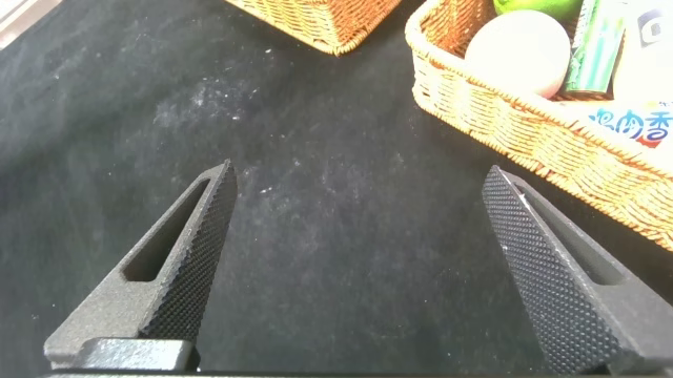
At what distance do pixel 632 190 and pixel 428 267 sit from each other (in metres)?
0.12

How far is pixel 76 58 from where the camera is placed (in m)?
0.50

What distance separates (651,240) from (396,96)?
20.4 cm

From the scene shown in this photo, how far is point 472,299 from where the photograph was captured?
0.22 metres

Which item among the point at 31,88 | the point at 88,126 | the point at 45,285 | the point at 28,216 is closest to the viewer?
the point at 45,285

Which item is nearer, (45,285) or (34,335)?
(34,335)

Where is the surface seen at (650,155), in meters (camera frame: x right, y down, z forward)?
(0.153, -0.018, 0.163)

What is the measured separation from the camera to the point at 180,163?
0.34 meters

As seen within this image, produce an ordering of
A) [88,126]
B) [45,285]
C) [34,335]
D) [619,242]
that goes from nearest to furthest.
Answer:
[619,242] < [34,335] < [45,285] < [88,126]

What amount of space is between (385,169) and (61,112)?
1.463ft

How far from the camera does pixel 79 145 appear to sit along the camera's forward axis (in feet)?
1.33

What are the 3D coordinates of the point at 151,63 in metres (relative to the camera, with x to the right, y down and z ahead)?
(-0.235, -0.167, 0.439)

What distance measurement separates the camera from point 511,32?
23.7 centimetres

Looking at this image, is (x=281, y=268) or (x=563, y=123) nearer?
(x=563, y=123)

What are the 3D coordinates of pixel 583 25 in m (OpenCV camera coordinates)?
(0.173, -0.116, 0.234)

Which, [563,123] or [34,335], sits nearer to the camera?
[563,123]

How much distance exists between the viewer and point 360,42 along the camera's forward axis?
1.131 feet

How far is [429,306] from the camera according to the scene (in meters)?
0.22

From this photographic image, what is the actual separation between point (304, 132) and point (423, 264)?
159 mm

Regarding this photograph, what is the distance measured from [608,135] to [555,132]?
0.03 meters

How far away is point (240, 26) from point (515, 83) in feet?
1.09

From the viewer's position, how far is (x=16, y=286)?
1.096ft

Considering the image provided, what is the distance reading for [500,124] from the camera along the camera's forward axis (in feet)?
0.76
